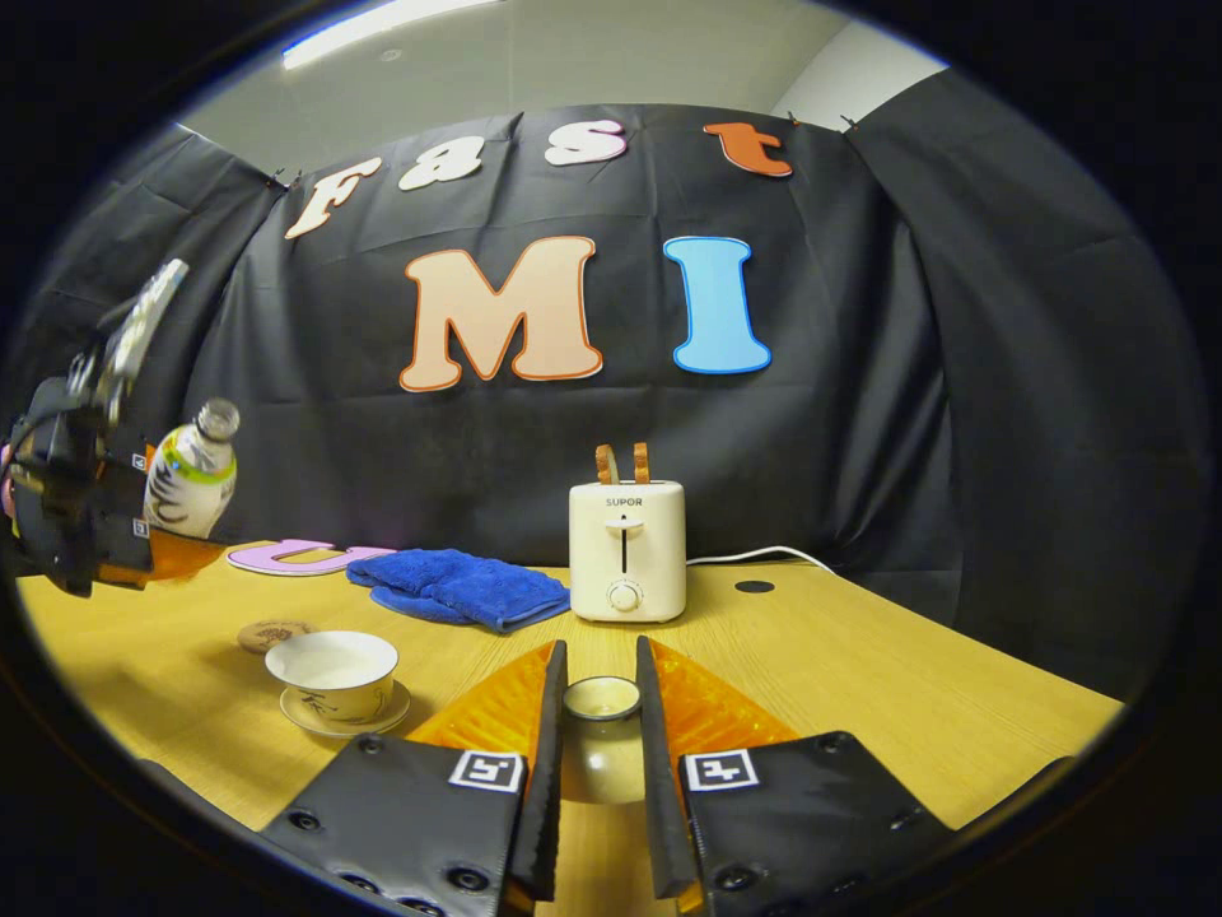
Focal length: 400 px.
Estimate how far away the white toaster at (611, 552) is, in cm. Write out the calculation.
Actual size ~ 13.1 cm
Edges: (569, 552), (685, 552)
Size in pixels = 685 - 569 = 116 px
Depth = focal length * actual size / size in pixels = 400 * 13.1 / 116 = 45.2 cm
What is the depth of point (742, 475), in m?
0.677
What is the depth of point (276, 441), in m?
0.760
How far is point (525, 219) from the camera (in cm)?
67.8
